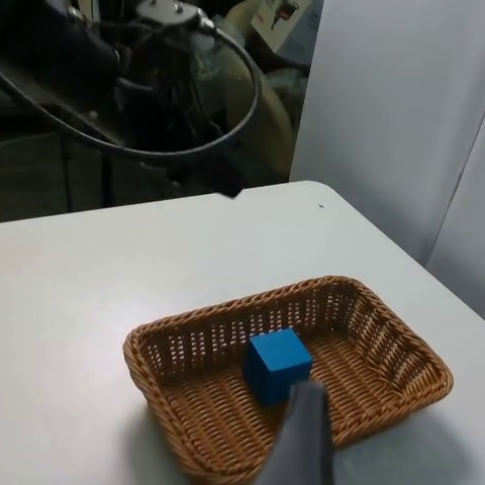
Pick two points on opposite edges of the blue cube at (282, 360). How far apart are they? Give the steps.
True span ~ 7.4 cm
Edges: (245, 379), (307, 348)
Span in the image = sqrt((307 - 245)**2 + (379 - 348)**2) = 69 px
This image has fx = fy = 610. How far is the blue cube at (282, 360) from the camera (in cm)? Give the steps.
Distance from the camera = focal length * true span / span in the image = 610 * 7.4 / 69 = 65.4 cm
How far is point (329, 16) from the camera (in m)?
1.051
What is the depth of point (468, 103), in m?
0.840
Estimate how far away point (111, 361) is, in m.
0.649
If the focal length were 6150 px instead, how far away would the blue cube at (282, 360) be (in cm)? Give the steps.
Distance from the camera = focal length * true span / span in the image = 6150 * 7.4 / 69 = 659.6 cm
